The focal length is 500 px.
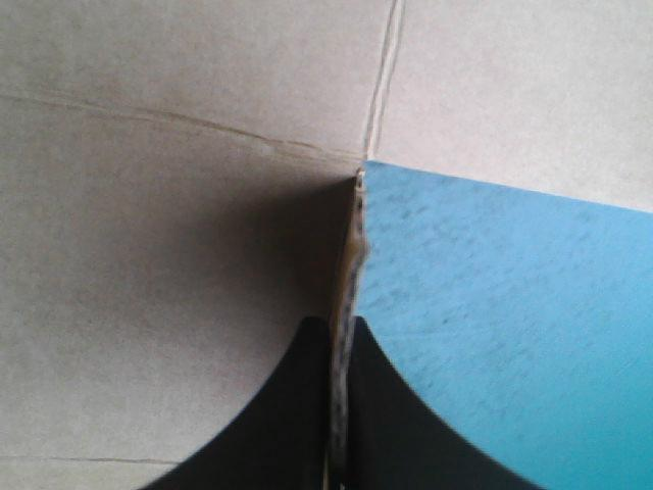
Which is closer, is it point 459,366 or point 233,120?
point 233,120

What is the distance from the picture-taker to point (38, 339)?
6.52 inches

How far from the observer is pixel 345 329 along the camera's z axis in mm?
110

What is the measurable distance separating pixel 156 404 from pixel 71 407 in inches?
1.10

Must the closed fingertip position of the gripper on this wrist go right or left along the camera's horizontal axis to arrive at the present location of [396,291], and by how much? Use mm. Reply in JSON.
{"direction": "right", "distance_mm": 27}

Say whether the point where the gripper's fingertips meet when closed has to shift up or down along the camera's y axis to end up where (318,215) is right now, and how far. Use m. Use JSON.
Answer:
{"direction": "up", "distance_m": 0.034}

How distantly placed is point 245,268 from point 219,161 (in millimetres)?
40

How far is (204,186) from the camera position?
0.543 ft

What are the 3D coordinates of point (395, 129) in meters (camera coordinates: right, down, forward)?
(0.025, -0.033, 0.179)

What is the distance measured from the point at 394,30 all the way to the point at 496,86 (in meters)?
0.046

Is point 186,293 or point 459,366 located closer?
point 186,293

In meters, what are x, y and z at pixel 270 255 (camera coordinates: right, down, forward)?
(-0.020, 0.012, 0.181)

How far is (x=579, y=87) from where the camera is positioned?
0.647ft

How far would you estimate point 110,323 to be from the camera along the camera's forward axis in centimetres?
17.1

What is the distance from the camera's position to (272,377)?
9.1 cm

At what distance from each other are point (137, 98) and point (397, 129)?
8.7cm

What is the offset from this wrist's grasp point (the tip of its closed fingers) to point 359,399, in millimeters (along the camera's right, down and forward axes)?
(4, -3, -39)

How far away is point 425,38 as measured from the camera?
171 millimetres

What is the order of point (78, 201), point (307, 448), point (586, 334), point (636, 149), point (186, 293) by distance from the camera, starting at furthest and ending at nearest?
1. point (586, 334)
2. point (636, 149)
3. point (186, 293)
4. point (78, 201)
5. point (307, 448)

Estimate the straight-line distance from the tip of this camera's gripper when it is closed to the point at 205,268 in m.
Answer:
0.070

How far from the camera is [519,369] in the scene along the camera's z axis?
9.46 inches

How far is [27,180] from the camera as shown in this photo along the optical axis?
14.9cm

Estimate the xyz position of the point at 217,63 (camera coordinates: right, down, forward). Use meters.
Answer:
(-0.033, -0.048, 0.154)

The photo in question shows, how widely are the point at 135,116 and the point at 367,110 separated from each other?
0.075 m

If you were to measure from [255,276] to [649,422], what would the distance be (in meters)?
0.252

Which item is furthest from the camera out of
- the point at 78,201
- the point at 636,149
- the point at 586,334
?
the point at 586,334

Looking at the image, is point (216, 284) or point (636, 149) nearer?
point (216, 284)
